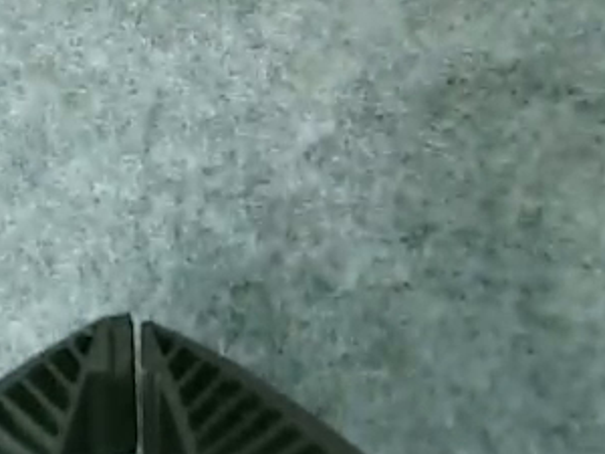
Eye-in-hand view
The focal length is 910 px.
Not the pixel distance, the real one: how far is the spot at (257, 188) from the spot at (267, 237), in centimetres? 0.9 cm
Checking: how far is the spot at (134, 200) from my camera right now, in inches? 6.4 in
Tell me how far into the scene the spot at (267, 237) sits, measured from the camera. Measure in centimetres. 16.0 cm
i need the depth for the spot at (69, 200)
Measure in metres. 0.161 m
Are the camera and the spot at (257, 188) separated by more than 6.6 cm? Yep
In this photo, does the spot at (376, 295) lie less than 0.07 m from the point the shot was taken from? Nope
